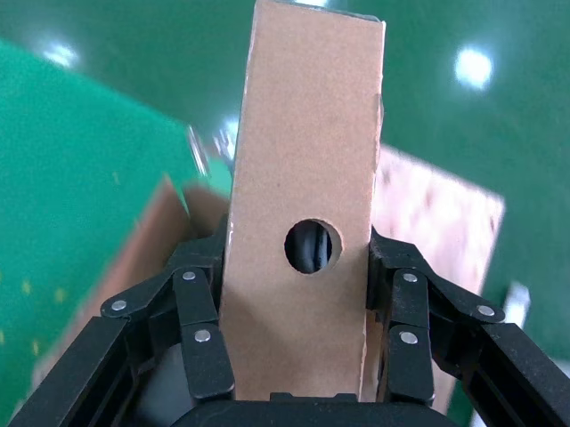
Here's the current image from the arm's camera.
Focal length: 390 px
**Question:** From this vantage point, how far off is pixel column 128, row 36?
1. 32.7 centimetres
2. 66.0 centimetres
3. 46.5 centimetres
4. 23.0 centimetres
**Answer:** 2. 66.0 centimetres

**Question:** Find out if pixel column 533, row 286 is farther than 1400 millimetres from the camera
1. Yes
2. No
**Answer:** 2. No

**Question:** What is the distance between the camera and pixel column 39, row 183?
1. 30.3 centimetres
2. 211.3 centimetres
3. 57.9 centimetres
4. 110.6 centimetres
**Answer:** 3. 57.9 centimetres

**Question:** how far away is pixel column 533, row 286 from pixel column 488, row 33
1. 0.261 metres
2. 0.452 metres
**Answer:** 2. 0.452 metres

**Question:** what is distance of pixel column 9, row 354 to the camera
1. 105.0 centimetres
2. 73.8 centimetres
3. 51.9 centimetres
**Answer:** 3. 51.9 centimetres

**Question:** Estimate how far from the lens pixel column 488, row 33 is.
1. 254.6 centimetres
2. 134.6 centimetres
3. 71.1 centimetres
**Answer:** 3. 71.1 centimetres

